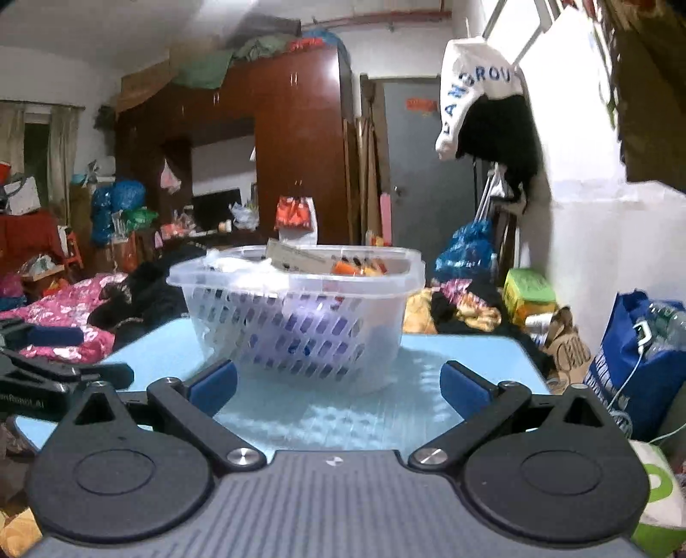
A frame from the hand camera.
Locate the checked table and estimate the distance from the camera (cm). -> no checked table in this image
